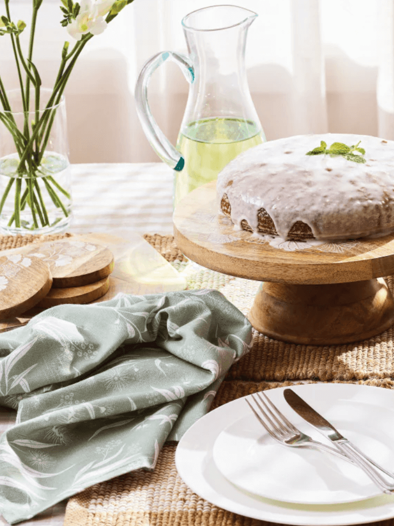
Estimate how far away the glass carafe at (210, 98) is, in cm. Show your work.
Edge pixels: (193, 11), (205, 183)
True span ≈ 19.2 cm
Span in the image = √((205 - 193)² + (183 - 11)²) = 172 px
Focal length ≈ 2290 px
Distance from the camera = focal length × true span / span in the image = 2290 × 19.2 / 172 = 255.6 cm
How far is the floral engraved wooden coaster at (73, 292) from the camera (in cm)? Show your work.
Edge pixels: (39, 302), (108, 288)
True span ≈ 7.7 cm
Span in the image = √((108 - 39)² + (302 - 288)²) = 70 px
Distance from the camera = focal length × true span / span in the image = 2290 × 7.7 / 70 = 251.9 cm
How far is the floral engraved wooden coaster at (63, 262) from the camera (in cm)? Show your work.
Edge pixels: (25, 247), (112, 269)
True span ≈ 10.0 cm
Span in the image = √((112 - 25)² + (269 - 247)²) = 90 px
Distance from the camera = focal length × true span / span in the image = 2290 × 10.0 / 90 = 254.4 cm
